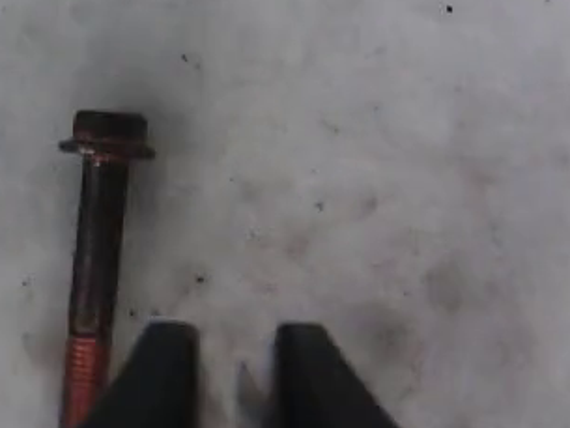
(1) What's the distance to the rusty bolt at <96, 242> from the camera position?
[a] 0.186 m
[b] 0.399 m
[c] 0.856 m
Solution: a
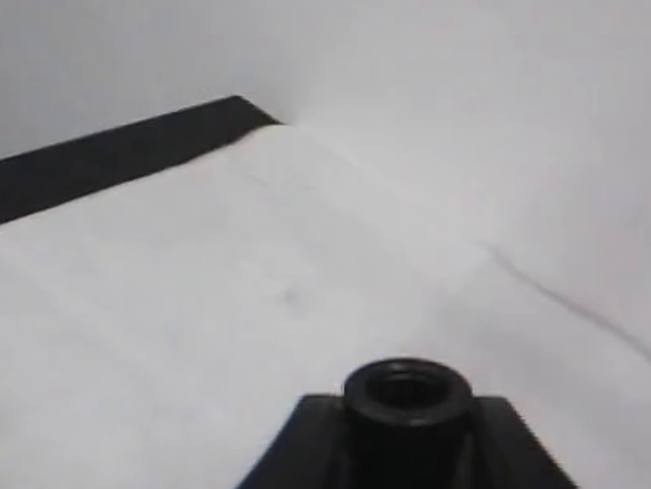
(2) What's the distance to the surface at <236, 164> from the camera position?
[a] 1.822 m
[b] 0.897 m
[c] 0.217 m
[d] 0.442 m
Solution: b
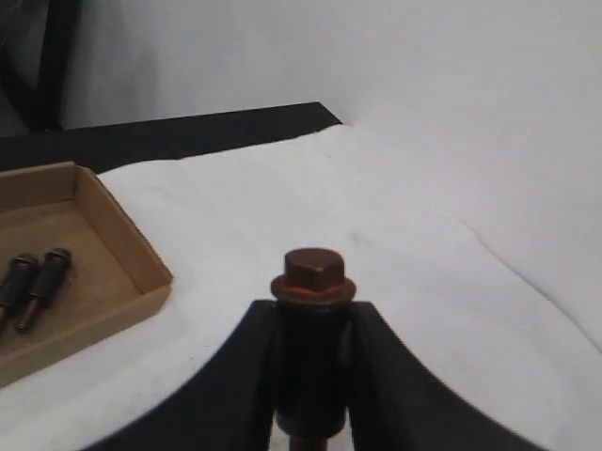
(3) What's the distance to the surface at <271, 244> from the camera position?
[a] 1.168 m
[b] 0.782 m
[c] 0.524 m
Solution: c
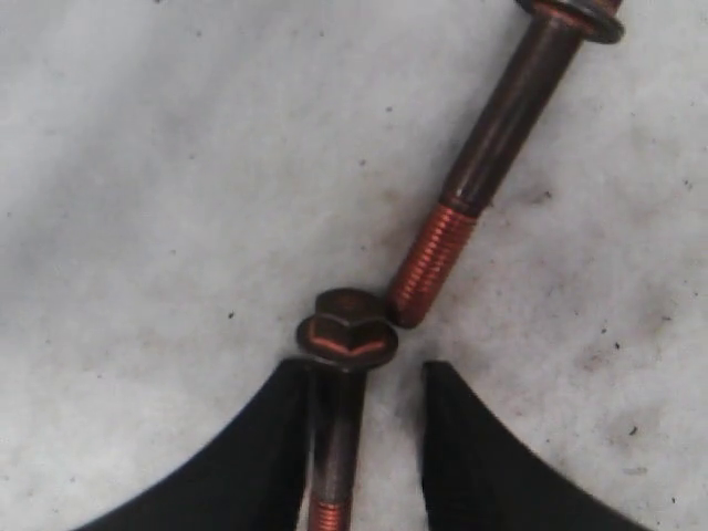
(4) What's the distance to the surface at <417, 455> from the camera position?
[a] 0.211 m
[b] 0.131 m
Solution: b
